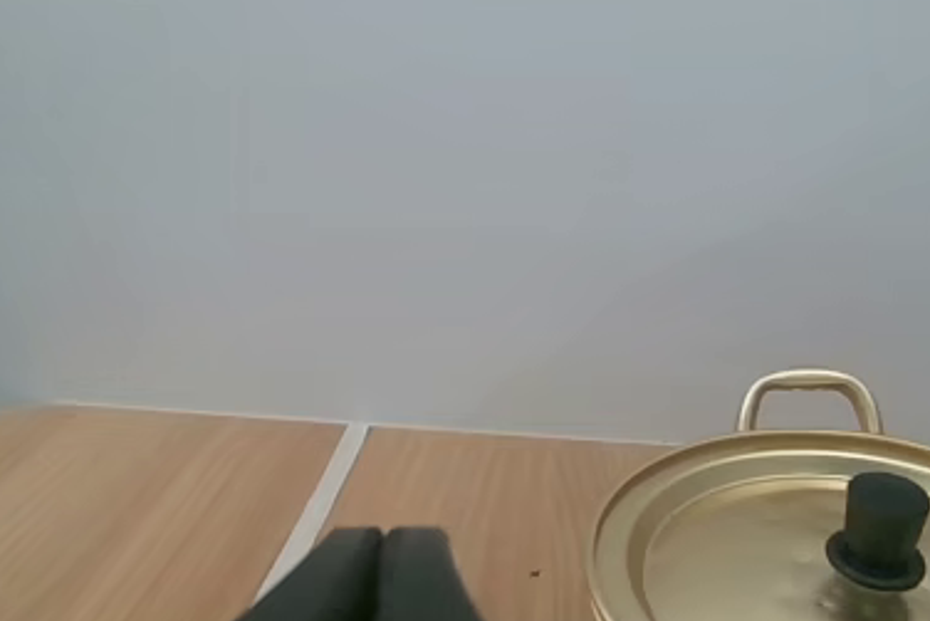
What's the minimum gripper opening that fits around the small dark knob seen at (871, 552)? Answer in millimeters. About 22 mm
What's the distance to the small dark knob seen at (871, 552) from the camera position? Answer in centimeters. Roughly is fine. About 27 cm
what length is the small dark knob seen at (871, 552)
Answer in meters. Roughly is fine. About 0.03 m
